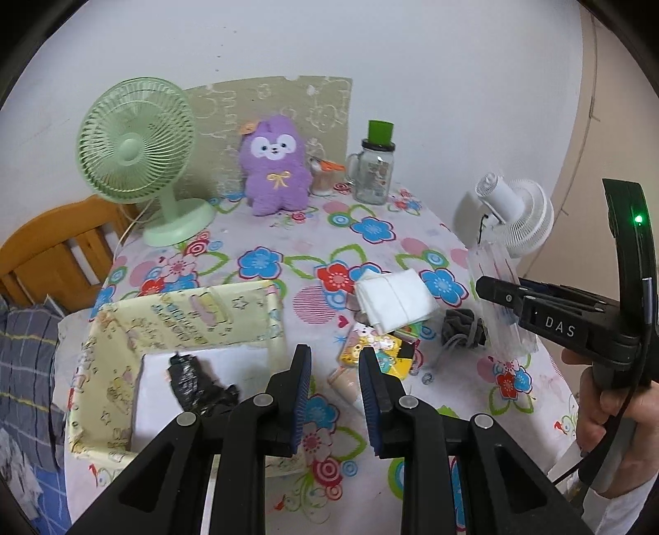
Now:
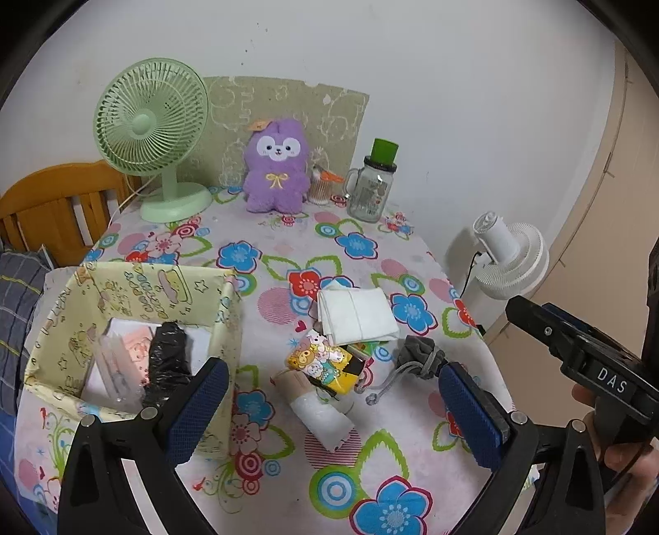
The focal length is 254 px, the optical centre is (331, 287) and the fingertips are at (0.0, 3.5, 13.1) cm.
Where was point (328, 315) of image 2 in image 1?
[372, 306]
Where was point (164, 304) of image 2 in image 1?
[202, 329]
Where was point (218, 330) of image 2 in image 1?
[277, 345]
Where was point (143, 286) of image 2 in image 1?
[175, 315]
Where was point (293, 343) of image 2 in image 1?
[340, 340]
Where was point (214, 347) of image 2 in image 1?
[277, 360]
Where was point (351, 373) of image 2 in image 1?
[405, 357]
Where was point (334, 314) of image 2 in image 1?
[377, 303]
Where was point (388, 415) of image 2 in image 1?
[445, 391]
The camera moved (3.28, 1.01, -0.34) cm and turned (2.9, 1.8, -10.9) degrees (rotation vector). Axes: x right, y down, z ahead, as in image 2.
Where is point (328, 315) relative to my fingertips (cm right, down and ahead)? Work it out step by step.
In image 1: (372, 306)
Lens distortion: small
Without the rotation = (372, 306) rotated by (-2.9, -1.8, 10.9) degrees = (359, 325)
Parallax in x = 359 - 328 = 31 px
Pixels from centre = 359 - 331 = 28 px
Depth = (focal length * move right - pixels from centre * move ahead) / parallax = (254 * 3.28 - 28 * (-0.34)) / 31 = (833.12 - (-9.52)) / 31 = 842.64 / 31 = 27.2 cm
Right of the camera = (x - centre x) * depth / focal length = (328 - 331) * 27.2 / 254 = -0.3 cm
Down from the camera = (y - centre y) * depth / focal length = (315 - 287) * 27.2 / 254 = 3.0 cm
Offset = (right, down, depth) - fingertips = (-0.3, 3.0, 27.2) - (0.0, 3.5, 13.1) = (-0.3, -0.5, 14.1) cm
Between the fingers? no
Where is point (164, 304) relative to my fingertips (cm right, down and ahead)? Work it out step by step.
In image 1: (202, 329)
Lens distortion: too large to triangulate
Depth by eye: about 22.8 cm
Right of the camera: about -17.8 cm
Down from the camera: about 1.8 cm
Offset = (right, down, depth) - fingertips = (-17.8, 1.8, 22.8) - (0.0, 3.5, 13.1) = (-17.8, -1.7, 9.7) cm
Between the fingers? no
